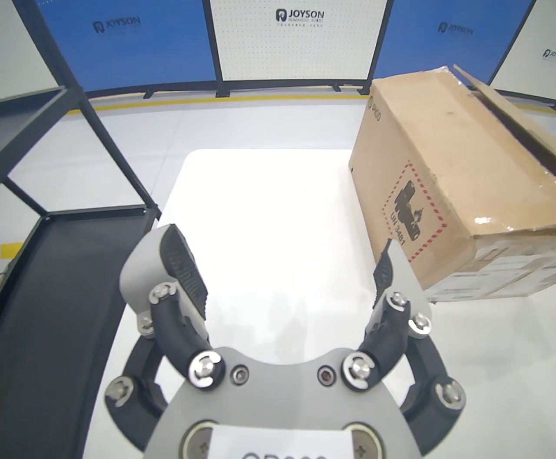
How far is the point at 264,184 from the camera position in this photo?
1.344 feet

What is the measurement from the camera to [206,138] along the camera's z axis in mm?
1601

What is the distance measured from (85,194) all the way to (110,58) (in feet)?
4.608

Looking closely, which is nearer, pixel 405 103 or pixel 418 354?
pixel 418 354

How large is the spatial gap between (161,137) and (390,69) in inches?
89.48

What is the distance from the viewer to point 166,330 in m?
0.066

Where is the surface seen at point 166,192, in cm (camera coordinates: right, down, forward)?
(-71.7, -23.3, 125.0)

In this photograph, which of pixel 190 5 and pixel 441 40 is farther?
pixel 441 40

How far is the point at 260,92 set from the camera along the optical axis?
6.837 feet

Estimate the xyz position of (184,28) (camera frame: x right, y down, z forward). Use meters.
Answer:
(-0.822, -1.673, 1.604)

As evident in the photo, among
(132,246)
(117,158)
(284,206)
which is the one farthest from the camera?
(132,246)

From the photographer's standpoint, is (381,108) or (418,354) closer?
(418,354)

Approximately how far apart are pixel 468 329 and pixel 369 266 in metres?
0.149

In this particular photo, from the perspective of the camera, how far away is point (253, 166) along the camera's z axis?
0.440 meters

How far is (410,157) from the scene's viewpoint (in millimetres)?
224

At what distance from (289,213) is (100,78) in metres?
2.622

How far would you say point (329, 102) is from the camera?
6.574 feet

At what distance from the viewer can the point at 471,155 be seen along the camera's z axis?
0.198 meters

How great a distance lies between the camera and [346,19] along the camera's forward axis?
5.452 feet

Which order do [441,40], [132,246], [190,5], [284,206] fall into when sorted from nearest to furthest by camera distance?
1. [284,206]
2. [132,246]
3. [190,5]
4. [441,40]

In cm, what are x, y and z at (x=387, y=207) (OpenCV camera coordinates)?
(14.2, -3.1, 28.0)

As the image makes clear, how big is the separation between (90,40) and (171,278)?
267.4 cm

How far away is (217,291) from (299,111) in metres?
2.009
